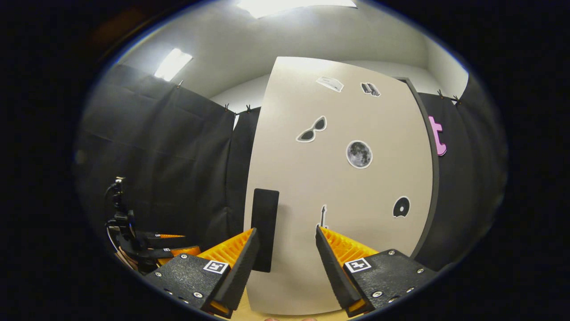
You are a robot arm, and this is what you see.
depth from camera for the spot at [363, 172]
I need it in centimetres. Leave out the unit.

22.0

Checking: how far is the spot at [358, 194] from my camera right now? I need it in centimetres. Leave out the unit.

21.7

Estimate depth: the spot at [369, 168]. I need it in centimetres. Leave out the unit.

21.9

